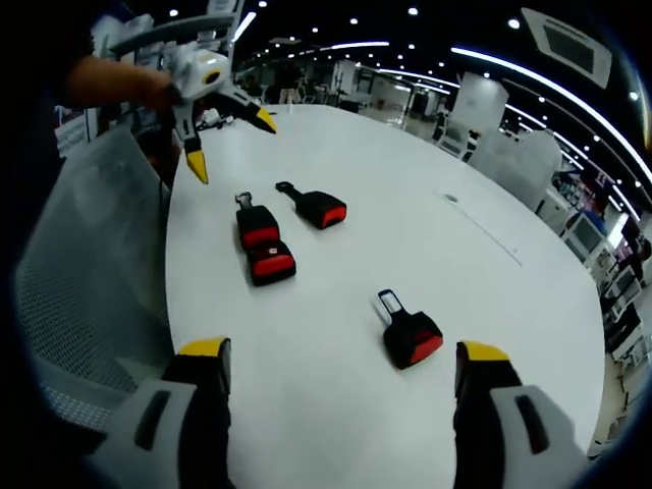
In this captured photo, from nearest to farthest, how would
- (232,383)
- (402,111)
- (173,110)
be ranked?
(232,383)
(173,110)
(402,111)

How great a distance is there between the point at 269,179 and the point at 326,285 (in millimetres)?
277

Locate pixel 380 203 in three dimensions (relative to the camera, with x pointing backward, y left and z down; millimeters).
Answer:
(-404, -92, -90)

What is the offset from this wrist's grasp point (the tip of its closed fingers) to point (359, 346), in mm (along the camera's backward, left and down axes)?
(-70, -22, 33)

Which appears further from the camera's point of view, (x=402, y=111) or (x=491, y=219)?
(x=402, y=111)

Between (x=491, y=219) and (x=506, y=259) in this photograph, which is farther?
(x=491, y=219)

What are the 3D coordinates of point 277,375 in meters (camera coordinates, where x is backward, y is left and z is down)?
(-0.163, 0.049, 0.111)

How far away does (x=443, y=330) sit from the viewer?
218 mm

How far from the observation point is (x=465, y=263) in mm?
315

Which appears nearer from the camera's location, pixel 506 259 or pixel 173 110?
pixel 173 110

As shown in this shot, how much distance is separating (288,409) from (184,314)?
14.3 cm

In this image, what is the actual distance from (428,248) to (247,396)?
32.0 cm

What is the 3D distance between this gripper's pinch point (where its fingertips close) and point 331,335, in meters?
0.08

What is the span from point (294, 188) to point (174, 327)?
0.30 m

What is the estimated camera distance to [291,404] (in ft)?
0.48

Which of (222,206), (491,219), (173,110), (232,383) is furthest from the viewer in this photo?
(491,219)

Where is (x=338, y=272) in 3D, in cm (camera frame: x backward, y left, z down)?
(-26.2, -0.7, 2.8)

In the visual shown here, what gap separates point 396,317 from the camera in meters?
0.21

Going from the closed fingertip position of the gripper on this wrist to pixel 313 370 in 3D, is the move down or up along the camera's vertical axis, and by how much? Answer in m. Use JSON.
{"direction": "down", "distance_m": 0.047}

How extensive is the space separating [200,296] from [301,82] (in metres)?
5.61

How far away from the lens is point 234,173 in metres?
0.42

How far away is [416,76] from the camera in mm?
4435

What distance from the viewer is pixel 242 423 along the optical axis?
0.12 metres

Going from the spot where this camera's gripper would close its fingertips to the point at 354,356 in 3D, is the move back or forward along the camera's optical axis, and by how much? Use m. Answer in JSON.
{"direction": "forward", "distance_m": 0.063}

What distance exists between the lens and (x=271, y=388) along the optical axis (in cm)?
15.3

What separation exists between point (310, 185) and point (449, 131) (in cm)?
306.0

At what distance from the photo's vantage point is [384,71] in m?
4.67
